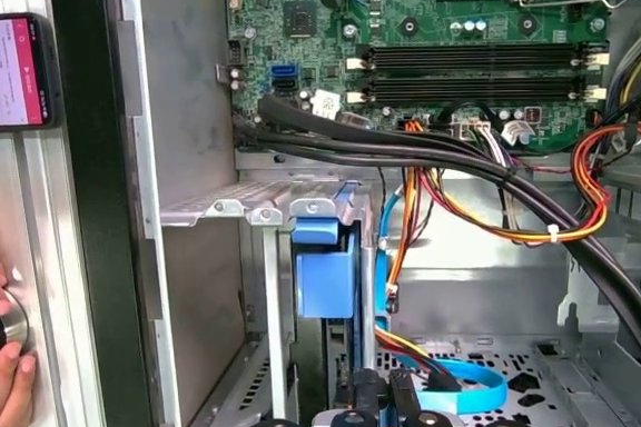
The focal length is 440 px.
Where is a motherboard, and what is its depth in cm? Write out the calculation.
Pixel: (408, 28)
Edge pixels: (229, 45), (604, 45)
Apparent size = 604 - 229 = 375 px
Physical size ≈ 23.8 cm
Depth = focal length * physical size / apparent size = 440 * 23.8 / 375 = 27.9 cm
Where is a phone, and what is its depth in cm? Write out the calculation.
Pixel: (30, 89)
Edge pixels: (31, 13), (31, 129)
Apparent size = 129 - 13 = 116 px
Physical size ≈ 8.0 cm
Depth = focal length * physical size / apparent size = 440 * 8.0 / 116 = 30.3 cm
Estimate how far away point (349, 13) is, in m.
0.29
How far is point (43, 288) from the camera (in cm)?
35.6
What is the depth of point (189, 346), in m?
0.23
